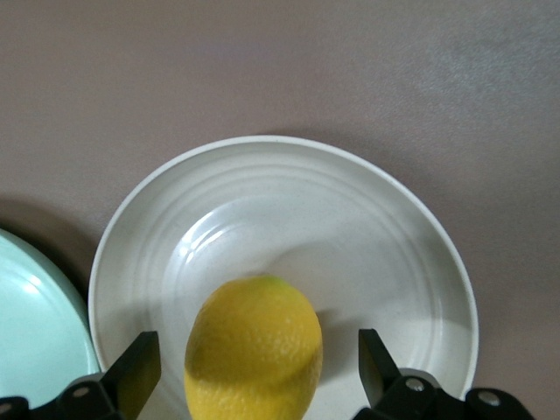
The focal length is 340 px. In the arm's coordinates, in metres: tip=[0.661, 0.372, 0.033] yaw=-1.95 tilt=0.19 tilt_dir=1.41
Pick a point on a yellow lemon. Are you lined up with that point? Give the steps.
Yellow lemon: at (255, 351)
Where the gripper would land: (259, 334)
Offset right in the image ≈ 0.005 m
Offset up in the image ≈ 0.011 m (measured parallel to the ground, though from here the point appears below the landing spot)
Image right, in the arm's axes = (cos(yaw), sin(yaw)) = (cos(-1.95), sin(-1.95)) = (-0.370, -0.929)
Image up, in the arm's axes = (-sin(yaw), cos(yaw)) = (0.929, -0.370)
Move = offset right × image right + offset up × image up = 0.005 × (-0.370, -0.929) + 0.011 × (0.929, -0.370) = (0.008, -0.009) m
Target = tip + move = (0.661, 0.372) + (0.008, -0.009) = (0.669, 0.363) m
Distance to move = √(0.008² + (-0.009)²) = 0.012 m
Lined up (within 0.02 m)? 0.012 < 0.02, so yes
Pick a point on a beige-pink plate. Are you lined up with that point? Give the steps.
Beige-pink plate: at (350, 227)
Where the gripper would land: (259, 334)
Offset right in the image ≈ 0.042 m
Offset up in the image ≈ 0.049 m
Image right, in the arm's axes = (cos(yaw), sin(yaw)) = (cos(-1.95), sin(-1.95)) = (-0.370, -0.929)
Image up, in the arm's axes = (-sin(yaw), cos(yaw)) = (0.929, -0.370)
Move = offset right × image right + offset up × image up = 0.042 × (-0.370, -0.929) + 0.049 × (0.929, -0.370) = (0.030, -0.057) m
Target = tip + move = (0.661, 0.372) + (0.030, -0.057) = (0.691, 0.315) m
Distance to move = √(0.030² + (-0.057)²) = 0.064 m
Lined up (within 0.02 m)? 0.064 ≥ 0.02, so no
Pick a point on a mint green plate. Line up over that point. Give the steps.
Mint green plate: at (35, 325)
Where the gripper would land: (259, 334)
Offset right in the image ≈ -0.157 m
Offset up in the image ≈ -0.022 m (measured parallel to the ground, though from here the point appears above the landing spot)
Image right, in the arm's axes = (cos(yaw), sin(yaw)) = (cos(-1.95), sin(-1.95)) = (-0.370, -0.929)
Image up, in the arm's axes = (-sin(yaw), cos(yaw)) = (0.929, -0.370)
Move = offset right × image right + offset up × image up = -0.157 × (-0.370, -0.929) + (-0.022) × (0.929, -0.370) = (0.038, 0.154) m
Target = tip + move = (0.661, 0.372) + (0.038, 0.154) = (0.699, 0.526) m
Distance to move = √(0.038² + 0.154²) = 0.159 m
Lined up already (within 0.02 m)? 0.159 ≥ 0.02, so no
